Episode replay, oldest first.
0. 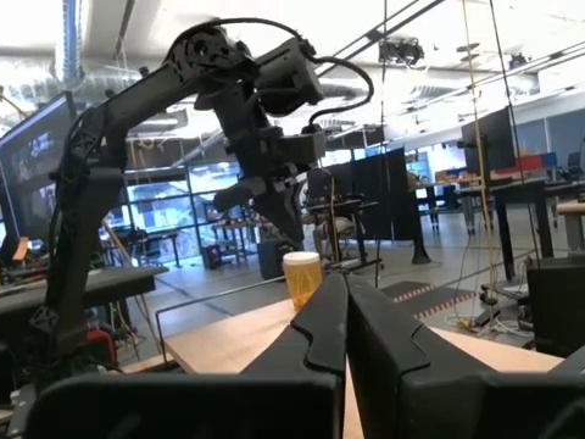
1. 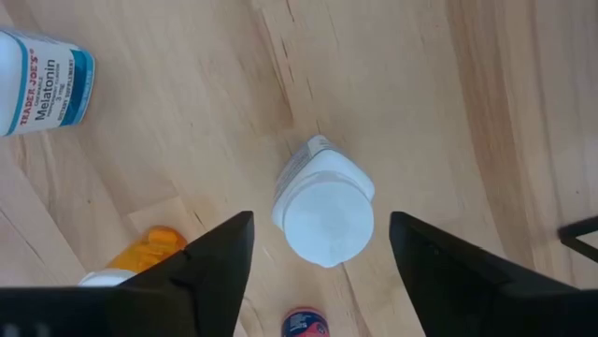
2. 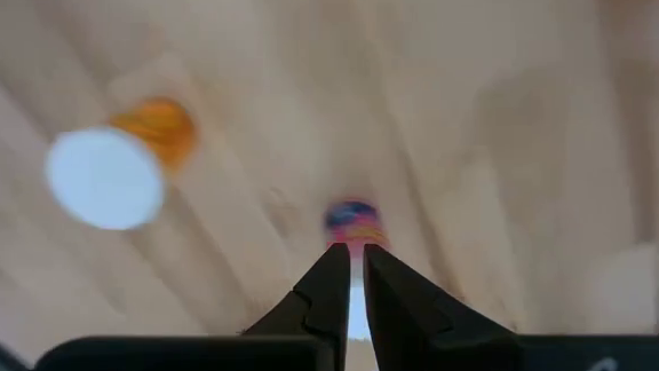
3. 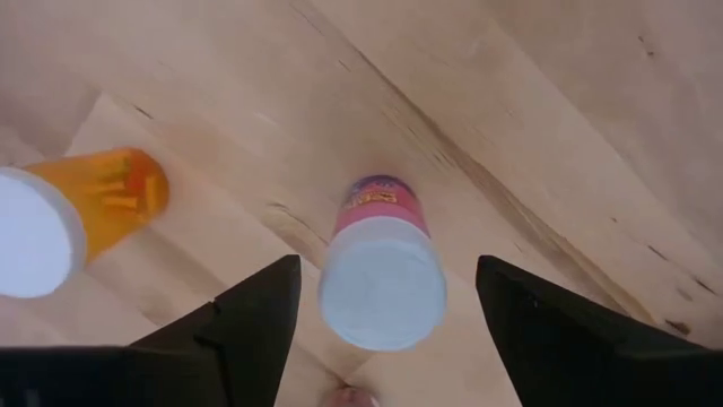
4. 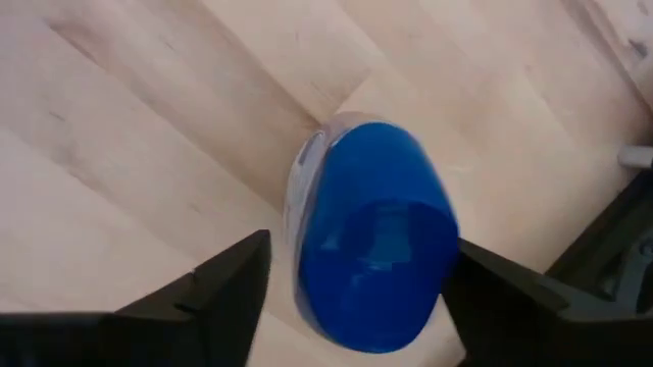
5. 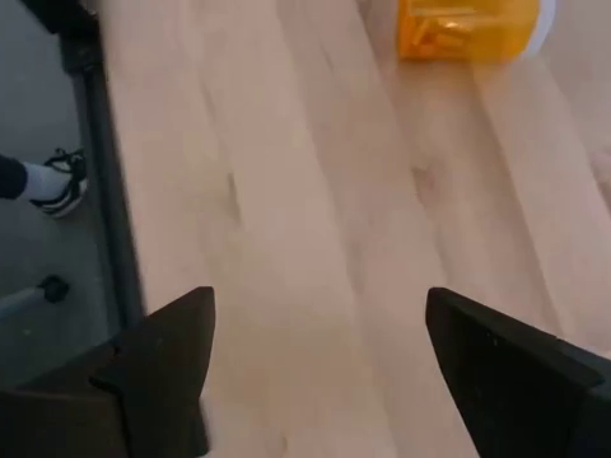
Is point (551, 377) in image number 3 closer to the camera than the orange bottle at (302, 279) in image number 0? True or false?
True

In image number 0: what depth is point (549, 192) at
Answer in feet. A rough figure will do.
9 ft

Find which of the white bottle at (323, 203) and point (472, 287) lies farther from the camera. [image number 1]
The white bottle at (323, 203)

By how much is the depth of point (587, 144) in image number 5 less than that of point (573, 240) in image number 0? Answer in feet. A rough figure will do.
7 ft

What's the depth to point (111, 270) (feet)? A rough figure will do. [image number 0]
5 ft

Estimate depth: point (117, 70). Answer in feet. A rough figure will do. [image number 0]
13 ft

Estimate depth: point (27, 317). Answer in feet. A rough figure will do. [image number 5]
3 ft

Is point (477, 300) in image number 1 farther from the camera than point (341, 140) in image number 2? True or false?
False

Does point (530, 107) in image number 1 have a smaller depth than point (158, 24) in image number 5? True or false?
True

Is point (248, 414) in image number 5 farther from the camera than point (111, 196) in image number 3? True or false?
True

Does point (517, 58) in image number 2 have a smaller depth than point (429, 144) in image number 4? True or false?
False

